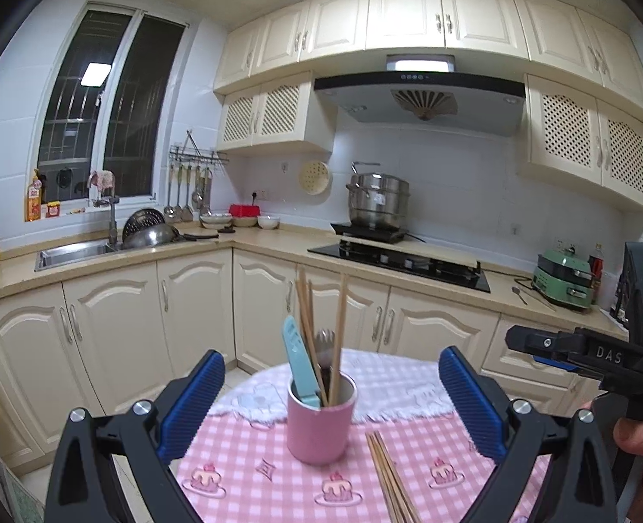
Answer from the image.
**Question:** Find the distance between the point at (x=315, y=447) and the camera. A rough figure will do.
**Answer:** I'd say 0.26m.

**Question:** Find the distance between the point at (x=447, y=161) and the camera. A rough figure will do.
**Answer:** I'd say 1.23m.

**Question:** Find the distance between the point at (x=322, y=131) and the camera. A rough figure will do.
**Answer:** I'd say 1.41m.

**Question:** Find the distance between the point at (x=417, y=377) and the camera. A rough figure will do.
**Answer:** I'd say 0.46m.

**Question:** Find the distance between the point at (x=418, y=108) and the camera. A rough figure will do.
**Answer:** I'd say 1.04m.

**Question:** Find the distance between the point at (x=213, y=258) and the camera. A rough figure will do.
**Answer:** I'd say 1.20m.

